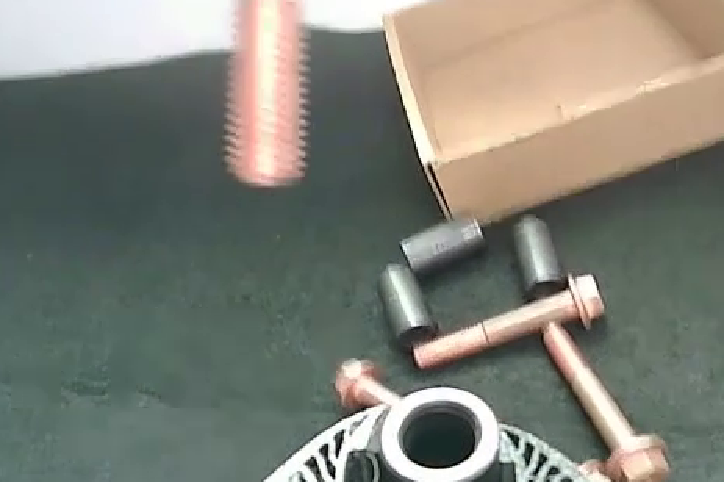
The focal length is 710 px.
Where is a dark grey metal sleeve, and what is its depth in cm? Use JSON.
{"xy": [452, 240], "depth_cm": 31.1}
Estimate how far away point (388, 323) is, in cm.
30.7
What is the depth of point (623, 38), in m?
0.386
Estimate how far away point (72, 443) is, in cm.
32.2
